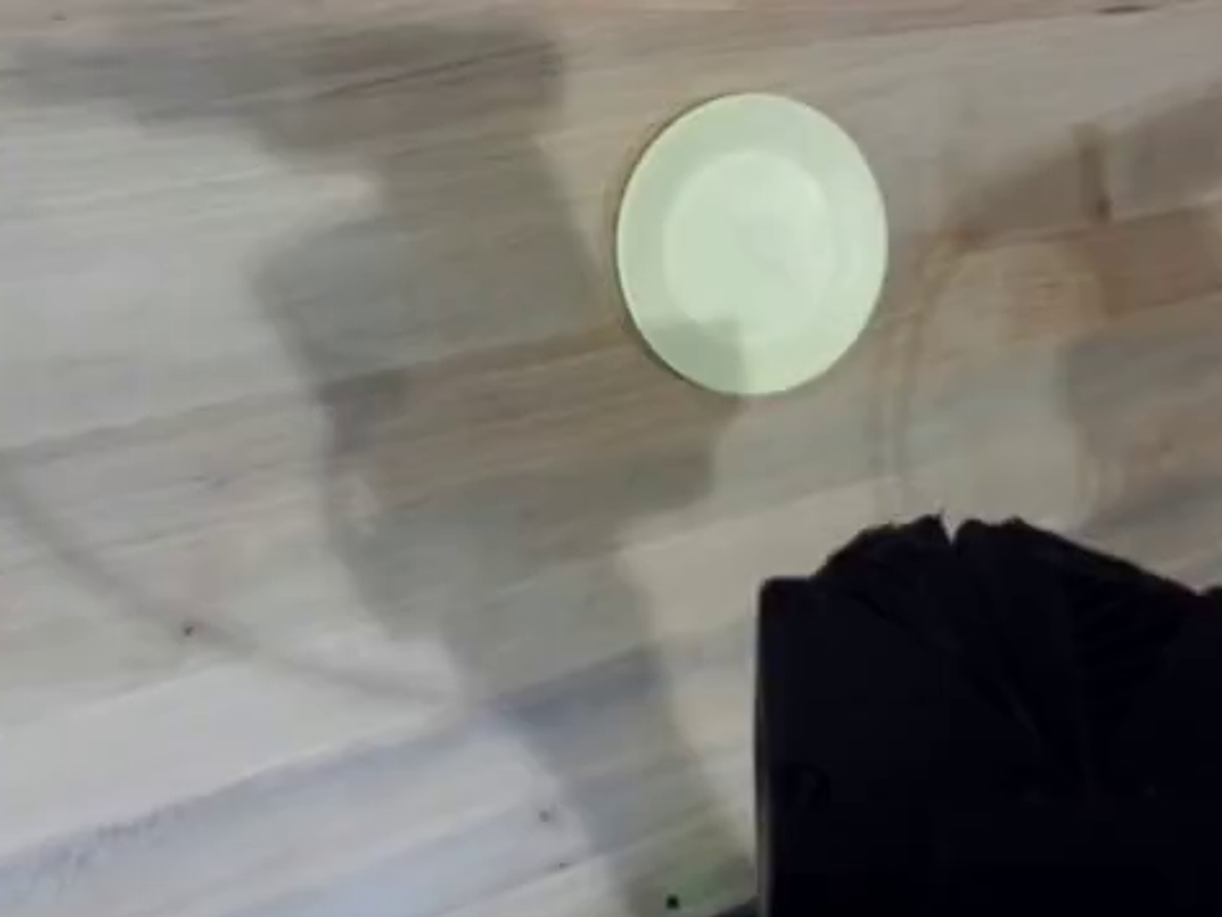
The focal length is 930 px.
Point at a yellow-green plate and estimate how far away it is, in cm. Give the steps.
Position in the image: (748, 242)
Edge pixels: (750, 93), (750, 396)
Span in pixels = 396 - 93 = 303 px
Real span ≈ 11.7 cm
Distance from the camera = focal length · real span / span in pixels = 930 · 11.7 / 303 = 35.9 cm
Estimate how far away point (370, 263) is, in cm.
32.6
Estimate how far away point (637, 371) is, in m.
0.371
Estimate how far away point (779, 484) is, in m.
0.407
